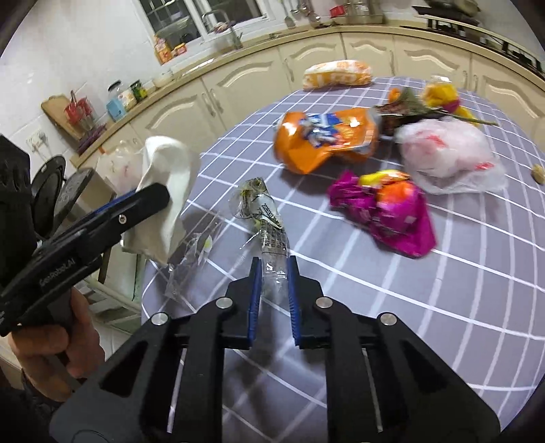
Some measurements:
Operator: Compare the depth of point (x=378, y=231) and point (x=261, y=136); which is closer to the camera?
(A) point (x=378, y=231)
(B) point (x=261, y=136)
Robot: (A)
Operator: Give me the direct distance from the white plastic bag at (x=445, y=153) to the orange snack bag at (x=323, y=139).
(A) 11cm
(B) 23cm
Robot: (A)
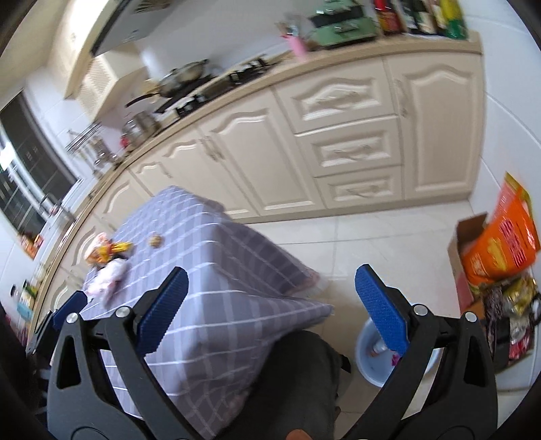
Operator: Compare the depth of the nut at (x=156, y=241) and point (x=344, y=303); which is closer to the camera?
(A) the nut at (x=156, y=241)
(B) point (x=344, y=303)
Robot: (A)
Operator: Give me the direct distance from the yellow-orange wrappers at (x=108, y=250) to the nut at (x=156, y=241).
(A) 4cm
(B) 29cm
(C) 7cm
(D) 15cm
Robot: (D)
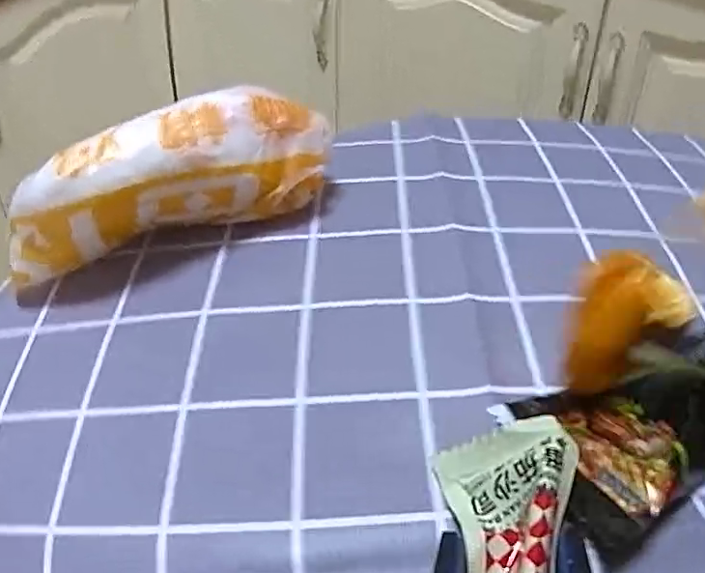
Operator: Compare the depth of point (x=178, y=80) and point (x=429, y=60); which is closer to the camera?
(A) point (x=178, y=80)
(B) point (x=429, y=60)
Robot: (B)
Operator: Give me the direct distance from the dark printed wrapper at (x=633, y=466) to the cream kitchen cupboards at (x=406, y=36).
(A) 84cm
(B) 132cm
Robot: (A)
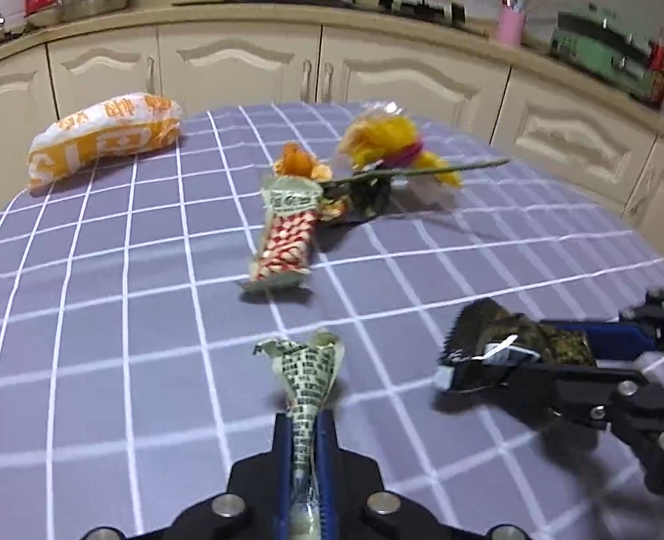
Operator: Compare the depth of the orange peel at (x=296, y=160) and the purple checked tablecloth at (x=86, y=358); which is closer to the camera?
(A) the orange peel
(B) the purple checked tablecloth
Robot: (B)
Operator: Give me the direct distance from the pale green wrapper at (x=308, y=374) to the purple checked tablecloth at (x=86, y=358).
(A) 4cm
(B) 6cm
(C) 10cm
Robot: (C)
